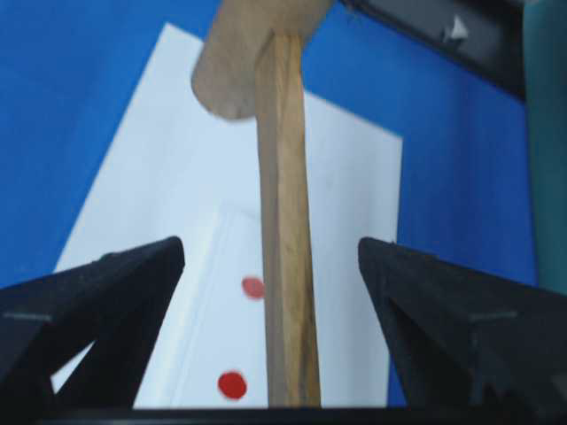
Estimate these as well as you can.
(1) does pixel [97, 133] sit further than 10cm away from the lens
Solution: Yes.
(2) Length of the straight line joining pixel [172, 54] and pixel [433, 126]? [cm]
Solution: 25cm.
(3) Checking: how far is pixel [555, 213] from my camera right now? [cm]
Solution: 52cm.
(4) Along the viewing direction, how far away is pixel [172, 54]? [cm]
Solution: 43cm.
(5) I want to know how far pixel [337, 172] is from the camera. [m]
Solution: 0.45m.
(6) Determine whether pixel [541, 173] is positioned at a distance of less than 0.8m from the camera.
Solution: Yes.
